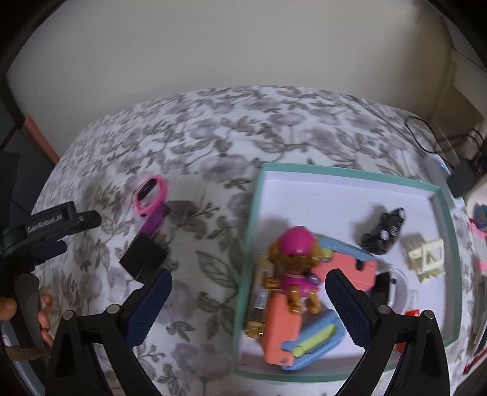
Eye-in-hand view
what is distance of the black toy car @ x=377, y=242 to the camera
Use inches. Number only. 6
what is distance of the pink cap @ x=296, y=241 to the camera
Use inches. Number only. 6
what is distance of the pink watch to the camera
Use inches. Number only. 10
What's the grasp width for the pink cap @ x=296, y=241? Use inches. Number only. 1
